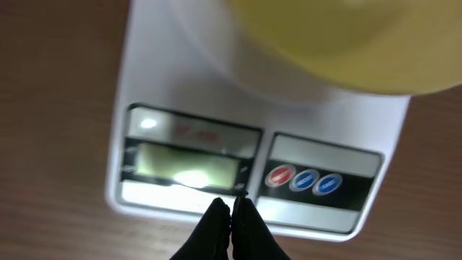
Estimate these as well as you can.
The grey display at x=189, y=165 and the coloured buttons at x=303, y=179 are 6.3 cm apart.
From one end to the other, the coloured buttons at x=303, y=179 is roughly 1.6 cm.
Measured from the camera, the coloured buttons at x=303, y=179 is 13.0 cm away.
